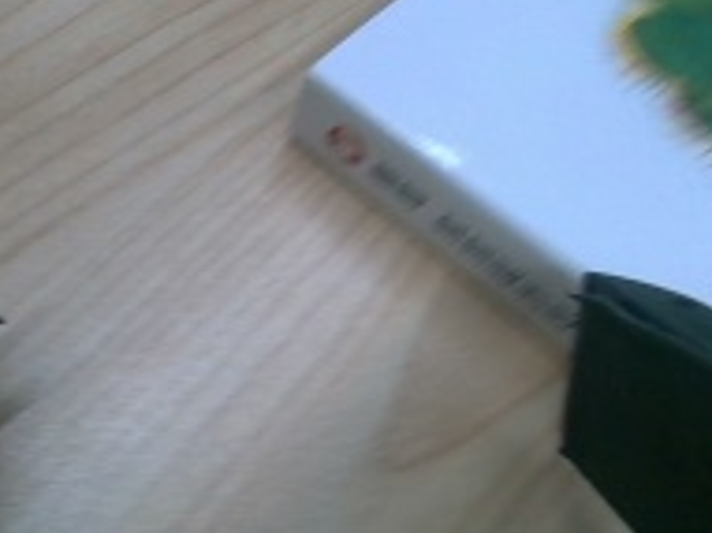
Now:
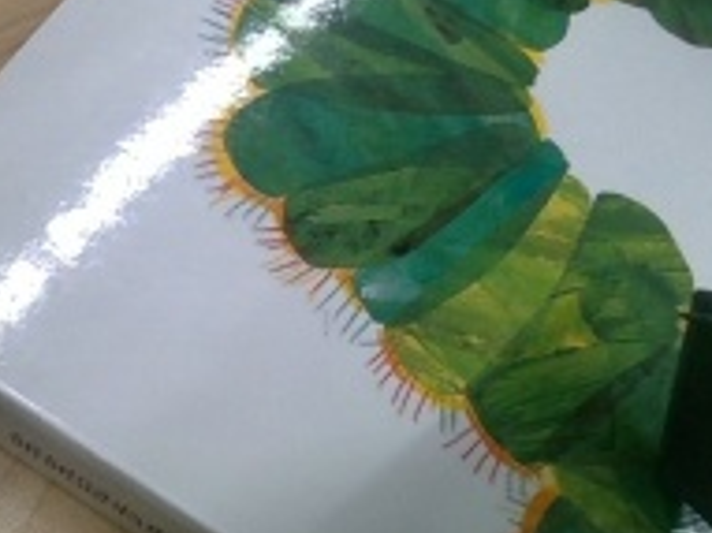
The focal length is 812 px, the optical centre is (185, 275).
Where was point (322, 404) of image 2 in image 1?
[708, 235]
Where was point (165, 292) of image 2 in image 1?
[553, 136]
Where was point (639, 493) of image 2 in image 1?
out of view
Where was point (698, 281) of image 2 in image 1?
out of view
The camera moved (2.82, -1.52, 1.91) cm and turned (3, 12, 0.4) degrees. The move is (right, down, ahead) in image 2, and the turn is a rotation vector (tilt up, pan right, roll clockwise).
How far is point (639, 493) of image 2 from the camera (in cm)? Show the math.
Match in image 1: out of view, so can't triangulate
Depth ≈ 9.0 cm
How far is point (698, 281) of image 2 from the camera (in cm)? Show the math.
Match in image 1: out of view, so can't triangulate
Depth ≈ 10.1 cm
